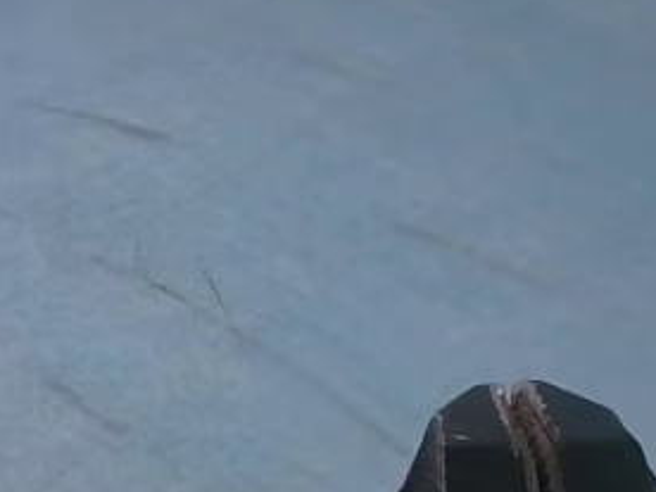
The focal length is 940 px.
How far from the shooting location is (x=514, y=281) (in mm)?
224

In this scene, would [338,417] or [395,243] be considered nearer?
[338,417]

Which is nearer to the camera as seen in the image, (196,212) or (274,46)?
(196,212)

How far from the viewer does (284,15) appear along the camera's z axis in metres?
0.33

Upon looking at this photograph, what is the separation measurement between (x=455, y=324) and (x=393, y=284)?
0.063 ft

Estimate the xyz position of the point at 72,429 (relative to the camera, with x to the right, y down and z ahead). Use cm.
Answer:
(-5.1, 3.7, 18.8)

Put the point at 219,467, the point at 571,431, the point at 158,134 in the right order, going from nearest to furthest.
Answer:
1. the point at 571,431
2. the point at 219,467
3. the point at 158,134

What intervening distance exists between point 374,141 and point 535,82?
63 millimetres

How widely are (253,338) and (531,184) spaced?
3.68 inches

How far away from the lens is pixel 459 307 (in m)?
0.22

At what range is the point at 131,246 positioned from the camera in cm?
23.2

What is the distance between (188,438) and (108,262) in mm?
59

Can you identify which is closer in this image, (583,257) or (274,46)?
(583,257)

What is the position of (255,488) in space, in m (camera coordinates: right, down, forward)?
(-0.014, 0.046, 0.177)

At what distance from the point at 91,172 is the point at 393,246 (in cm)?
8.4

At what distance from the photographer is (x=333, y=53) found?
30.6 centimetres

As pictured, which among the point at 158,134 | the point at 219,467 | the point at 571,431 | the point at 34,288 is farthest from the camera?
the point at 158,134

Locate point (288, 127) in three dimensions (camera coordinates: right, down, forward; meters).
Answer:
(-0.011, -0.034, 0.273)

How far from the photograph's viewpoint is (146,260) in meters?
0.23

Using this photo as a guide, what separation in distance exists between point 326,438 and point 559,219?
0.10 metres

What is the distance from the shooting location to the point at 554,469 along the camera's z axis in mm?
74

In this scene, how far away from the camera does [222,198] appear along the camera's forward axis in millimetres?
247

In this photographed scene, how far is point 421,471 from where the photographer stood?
0.08 metres
